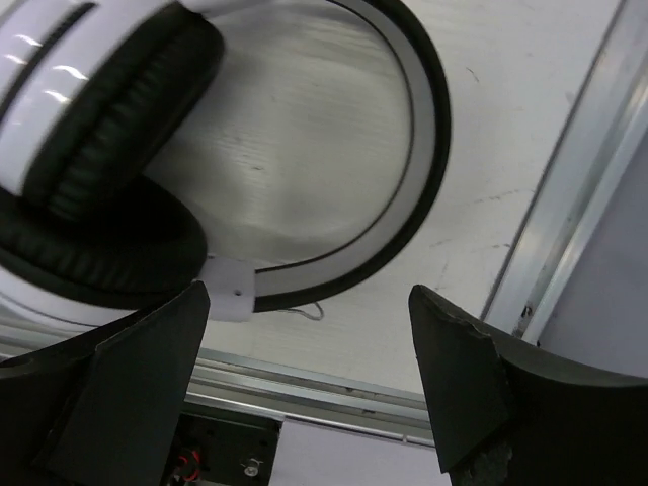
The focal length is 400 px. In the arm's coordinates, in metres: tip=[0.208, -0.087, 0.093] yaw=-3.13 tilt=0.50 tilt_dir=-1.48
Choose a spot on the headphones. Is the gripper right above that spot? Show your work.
Headphones: pixel (104, 76)
Spot straight below the gripper: (320, 224)
Gap right in the image ≈ -0.058 m
Gap up in the image ≈ 0.075 m
Image right, in the arm's axes = (cos(yaw), sin(yaw)) = (cos(-3.13), sin(-3.13)) = (-1.000, -0.012)
Image up, in the arm's axes = (-sin(yaw), cos(yaw)) = (0.012, -1.000)
Move = gap right · image right + gap up · image up = -0.058 · (-1.000, -0.012) + 0.075 · (0.012, -1.000) = (0.059, -0.074) m
Goal = tip + move = (0.208, -0.087) + (0.059, -0.074) = (0.267, -0.161) m
Length of the move = √(0.059² + (-0.074)²) = 0.095 m
Lined up (within 0.02 m)? 0.095 ≥ 0.02, so no
